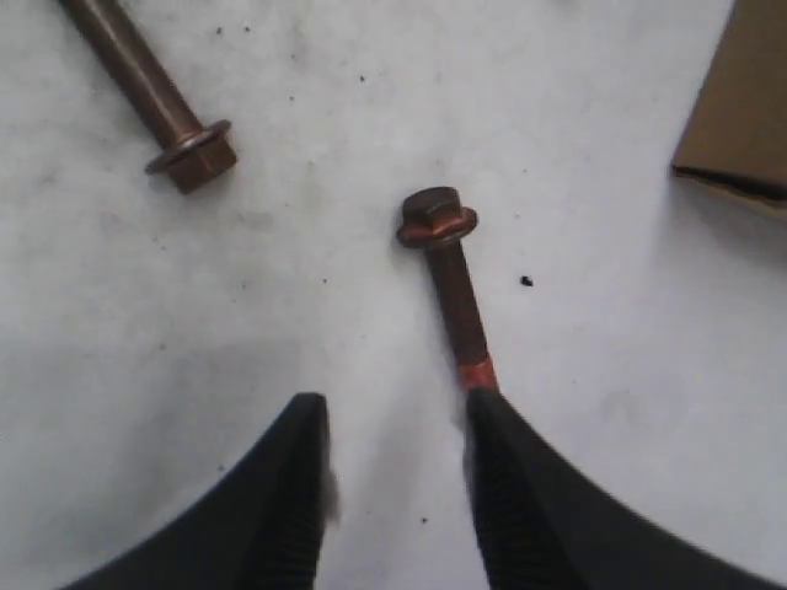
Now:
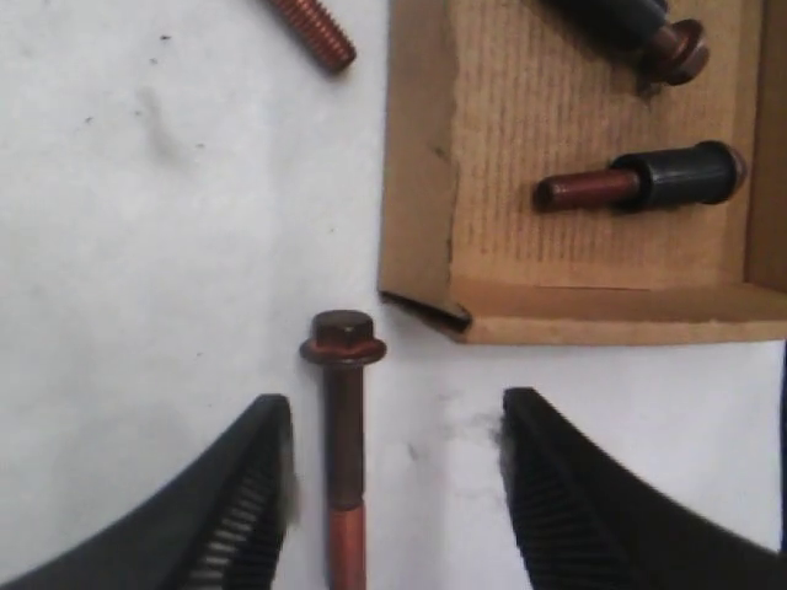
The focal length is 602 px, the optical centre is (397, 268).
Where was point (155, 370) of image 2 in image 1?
[485, 174]
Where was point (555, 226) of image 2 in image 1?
out of view
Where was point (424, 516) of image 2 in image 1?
[634, 380]
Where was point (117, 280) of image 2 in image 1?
[484, 90]
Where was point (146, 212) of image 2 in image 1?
[522, 38]
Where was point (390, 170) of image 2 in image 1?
[722, 57]
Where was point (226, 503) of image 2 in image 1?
on the gripper
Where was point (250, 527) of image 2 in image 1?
on the gripper
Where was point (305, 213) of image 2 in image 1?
[634, 78]
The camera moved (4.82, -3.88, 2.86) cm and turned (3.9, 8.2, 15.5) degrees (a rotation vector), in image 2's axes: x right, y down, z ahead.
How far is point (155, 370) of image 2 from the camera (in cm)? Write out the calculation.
Same point in image 1: (485, 174)
Lens distortion: small
Without the rotation = (485, 174) rotated by (-3.9, -8.2, -15.5) degrees = (377, 208)
Parallax in x = 377 − 155 = 222 px
Pixels from centre = 377 − 397 = -20 px
Depth = (focal length × move right − pixels from centre × move ahead) ÷ parallax = (602 × 4.82 − (-20) × 2.86) ÷ 222 = (2901.64 − (-57.2)) ÷ 222 = 2958.84 ÷ 222 = 13.3 cm
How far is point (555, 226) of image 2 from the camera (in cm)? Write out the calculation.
Same point in image 1: out of view, so can't triangulate
Estimated depth ≈ 18.3 cm
